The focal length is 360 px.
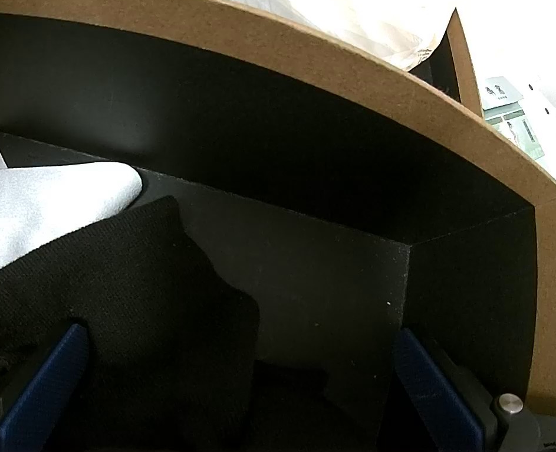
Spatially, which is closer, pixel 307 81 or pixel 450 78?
pixel 307 81

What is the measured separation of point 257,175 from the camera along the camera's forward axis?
4.47 inches

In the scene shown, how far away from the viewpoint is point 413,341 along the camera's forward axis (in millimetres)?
102

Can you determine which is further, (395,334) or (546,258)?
(395,334)

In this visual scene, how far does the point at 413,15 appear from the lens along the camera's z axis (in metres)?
0.117

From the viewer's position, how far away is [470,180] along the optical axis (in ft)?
0.296

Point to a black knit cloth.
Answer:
[146,288]

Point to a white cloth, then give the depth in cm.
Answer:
(5, 200), 9.6 cm

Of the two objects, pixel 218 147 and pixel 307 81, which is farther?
pixel 218 147

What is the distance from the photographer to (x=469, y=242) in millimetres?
118

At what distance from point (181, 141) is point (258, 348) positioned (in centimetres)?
7.3

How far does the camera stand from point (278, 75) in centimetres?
6.9

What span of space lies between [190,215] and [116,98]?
0.051 meters

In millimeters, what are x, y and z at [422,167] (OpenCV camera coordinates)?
(39, -15, 91)

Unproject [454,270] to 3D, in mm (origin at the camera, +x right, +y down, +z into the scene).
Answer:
(66, 16, 123)

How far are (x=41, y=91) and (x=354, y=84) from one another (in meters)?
0.083

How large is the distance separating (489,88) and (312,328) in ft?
0.645

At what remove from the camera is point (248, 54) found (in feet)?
0.211

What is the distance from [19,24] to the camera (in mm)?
55
